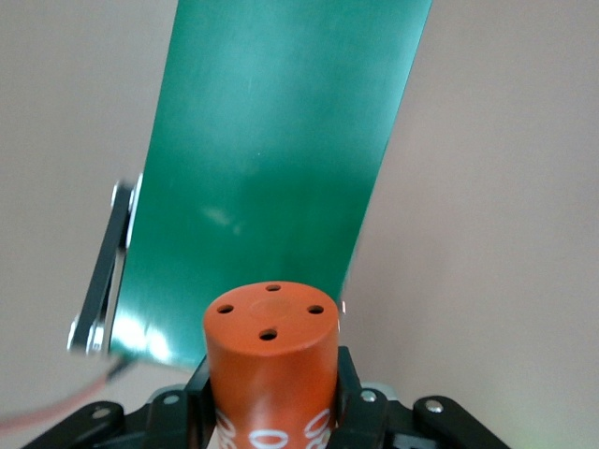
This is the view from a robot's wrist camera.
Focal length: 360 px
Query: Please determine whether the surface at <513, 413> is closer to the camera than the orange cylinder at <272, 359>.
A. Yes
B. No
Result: B.
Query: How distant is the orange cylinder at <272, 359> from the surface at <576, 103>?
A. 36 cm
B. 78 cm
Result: A.
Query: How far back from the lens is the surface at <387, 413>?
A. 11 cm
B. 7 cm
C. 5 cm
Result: A.
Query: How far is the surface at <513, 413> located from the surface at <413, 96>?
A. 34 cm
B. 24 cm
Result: A.
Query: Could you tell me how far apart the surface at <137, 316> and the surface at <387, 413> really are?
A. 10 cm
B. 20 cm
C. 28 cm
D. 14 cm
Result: B.
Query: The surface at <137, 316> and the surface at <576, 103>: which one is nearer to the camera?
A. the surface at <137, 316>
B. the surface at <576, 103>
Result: A.
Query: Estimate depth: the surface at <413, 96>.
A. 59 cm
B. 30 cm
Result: B.
